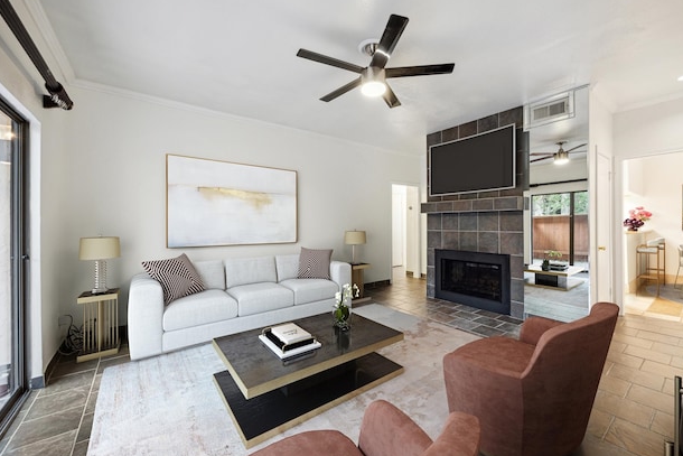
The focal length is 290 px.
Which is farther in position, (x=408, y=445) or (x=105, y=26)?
(x=105, y=26)

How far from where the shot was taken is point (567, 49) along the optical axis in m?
2.55

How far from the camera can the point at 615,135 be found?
4028 mm

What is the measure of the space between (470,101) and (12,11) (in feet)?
13.4

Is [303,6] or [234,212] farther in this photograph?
[234,212]

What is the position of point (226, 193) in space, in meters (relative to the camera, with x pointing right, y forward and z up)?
(-1.62, 4.13, 0.49)

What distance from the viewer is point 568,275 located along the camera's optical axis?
3672 mm

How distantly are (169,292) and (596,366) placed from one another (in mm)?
3566

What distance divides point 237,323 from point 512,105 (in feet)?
14.5

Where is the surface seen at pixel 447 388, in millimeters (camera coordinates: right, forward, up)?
(635, 1739, -958)

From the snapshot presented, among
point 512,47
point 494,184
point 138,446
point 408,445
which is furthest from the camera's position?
point 494,184

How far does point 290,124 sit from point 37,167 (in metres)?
3.01

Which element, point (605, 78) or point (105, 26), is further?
point (605, 78)

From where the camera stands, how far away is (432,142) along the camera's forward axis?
4998mm

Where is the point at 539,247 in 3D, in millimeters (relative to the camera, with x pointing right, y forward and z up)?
(2737, 3969, -262)

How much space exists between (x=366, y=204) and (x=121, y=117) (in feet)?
12.9

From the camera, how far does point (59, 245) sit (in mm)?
3067

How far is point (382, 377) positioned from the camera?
2411 millimetres

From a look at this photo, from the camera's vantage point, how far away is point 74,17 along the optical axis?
2.22 m

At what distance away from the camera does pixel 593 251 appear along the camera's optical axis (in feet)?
11.3

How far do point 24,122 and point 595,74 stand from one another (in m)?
5.30

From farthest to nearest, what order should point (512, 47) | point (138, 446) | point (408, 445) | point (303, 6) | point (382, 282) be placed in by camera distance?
1. point (382, 282)
2. point (512, 47)
3. point (303, 6)
4. point (138, 446)
5. point (408, 445)

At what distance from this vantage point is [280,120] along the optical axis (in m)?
4.43
